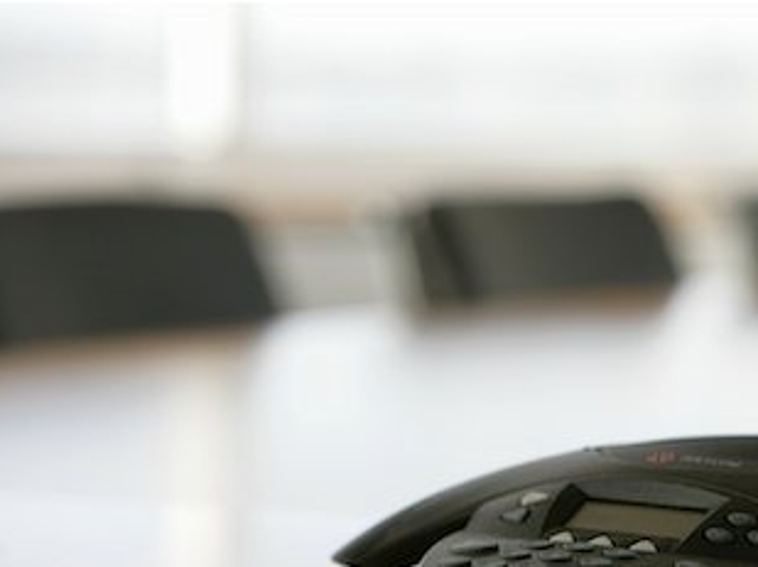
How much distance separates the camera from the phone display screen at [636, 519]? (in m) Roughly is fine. The depth is 1.8 m.
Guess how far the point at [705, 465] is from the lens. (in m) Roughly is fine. Estimated at 1.8 m.
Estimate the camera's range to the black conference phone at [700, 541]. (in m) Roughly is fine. Close to 1.7 m.
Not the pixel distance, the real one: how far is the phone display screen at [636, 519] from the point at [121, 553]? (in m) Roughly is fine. Straight line: 0.3 m.
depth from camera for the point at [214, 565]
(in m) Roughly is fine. It's 1.9 m away.
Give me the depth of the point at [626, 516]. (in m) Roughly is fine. Close to 1.8 m.
